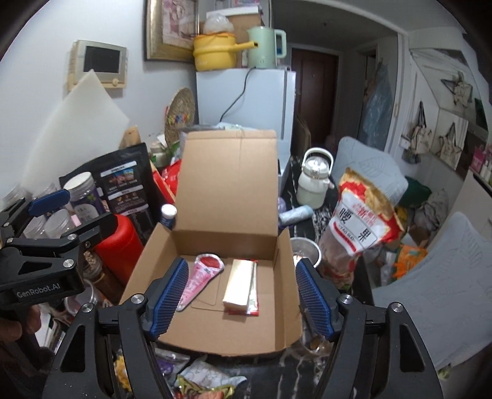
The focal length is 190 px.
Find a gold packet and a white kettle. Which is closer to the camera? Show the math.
Gold packet: pixel (238, 285), depth ≈ 33.9 cm
White kettle: pixel (314, 181), depth ≈ 53.7 cm
Depths: 33.9 < 53.7
Closer: gold packet
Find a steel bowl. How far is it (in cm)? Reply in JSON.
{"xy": [304, 250], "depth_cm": 43.8}
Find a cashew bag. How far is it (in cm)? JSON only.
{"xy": [357, 227], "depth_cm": 30.8}
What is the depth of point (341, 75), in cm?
250.9
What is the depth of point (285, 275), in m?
0.302
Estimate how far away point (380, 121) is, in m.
1.405
